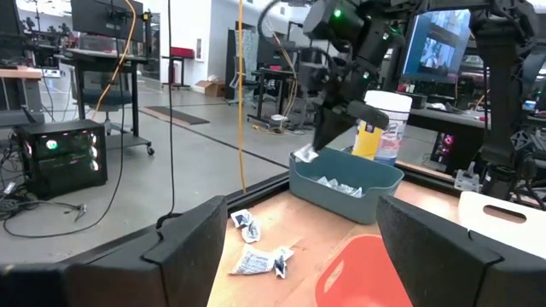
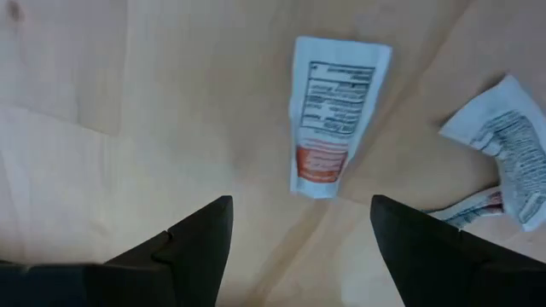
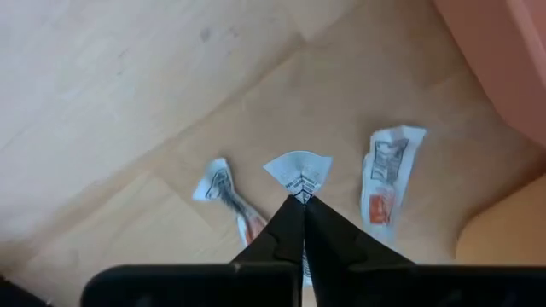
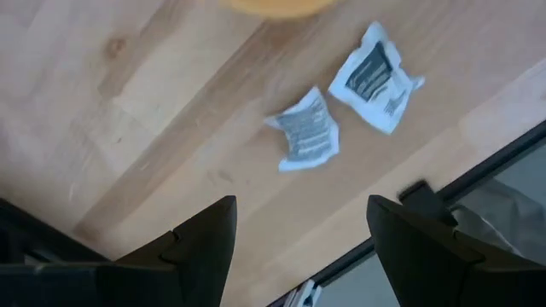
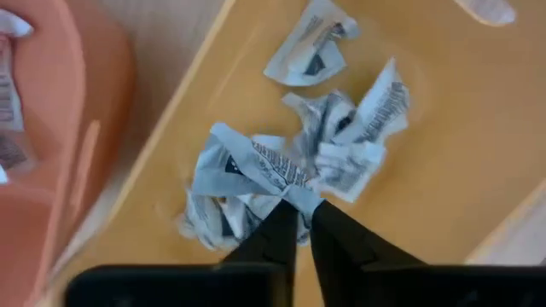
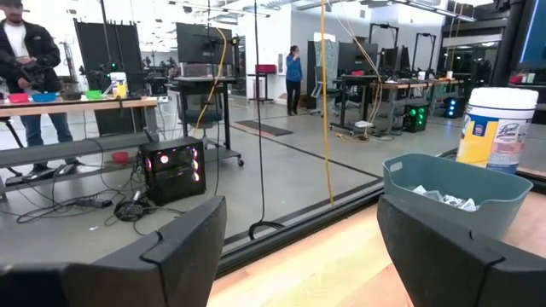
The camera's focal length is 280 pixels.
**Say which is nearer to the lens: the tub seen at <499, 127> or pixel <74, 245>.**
the tub seen at <499, 127>

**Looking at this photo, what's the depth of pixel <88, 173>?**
247.6 cm

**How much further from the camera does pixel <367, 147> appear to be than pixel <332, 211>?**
345.2 cm

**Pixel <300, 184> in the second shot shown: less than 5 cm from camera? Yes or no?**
no

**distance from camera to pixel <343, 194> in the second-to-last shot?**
15.4 cm

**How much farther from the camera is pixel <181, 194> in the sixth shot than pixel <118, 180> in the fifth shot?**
233.8 cm

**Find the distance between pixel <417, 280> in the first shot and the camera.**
8.1 cm

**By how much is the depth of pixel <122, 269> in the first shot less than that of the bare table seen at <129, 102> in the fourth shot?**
13.0 cm

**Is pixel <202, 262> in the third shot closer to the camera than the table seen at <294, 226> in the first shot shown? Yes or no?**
yes

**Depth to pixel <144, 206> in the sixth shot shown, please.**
230.2 cm

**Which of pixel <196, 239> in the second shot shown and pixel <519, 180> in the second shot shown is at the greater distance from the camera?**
pixel <519, 180> in the second shot shown

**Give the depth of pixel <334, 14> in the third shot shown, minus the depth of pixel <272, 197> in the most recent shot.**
-237.9 cm

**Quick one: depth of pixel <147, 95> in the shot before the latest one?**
14.7 cm

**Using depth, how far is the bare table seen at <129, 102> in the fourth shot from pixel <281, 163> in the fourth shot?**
10.8 cm

